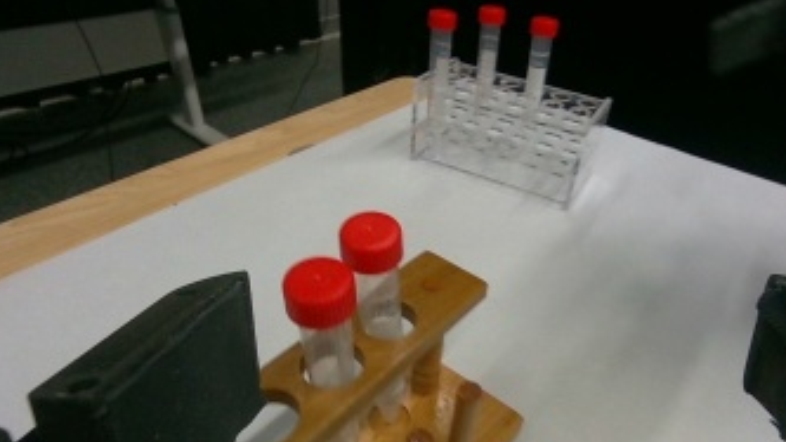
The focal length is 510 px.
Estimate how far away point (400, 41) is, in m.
1.350
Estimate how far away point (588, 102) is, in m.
0.448
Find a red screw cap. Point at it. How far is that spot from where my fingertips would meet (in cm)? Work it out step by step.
Where the fingertips would meet: pixel (496, 309), depth ≈ 11.4 cm
Red screw cap: pixel (319, 280), depth ≈ 14.8 cm
Forward = object depth − fingertip depth = 14.8 − 11.4 = 3.4 cm
Right of the fingertips ≈ -4.8 cm
Down from the fingertips ≈ -0.6 cm
Total distance = √(forward² + right² + down²) = √(3.4² + (-4.8)² + (-0.6)²) = 5.9 cm
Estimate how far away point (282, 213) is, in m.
0.396
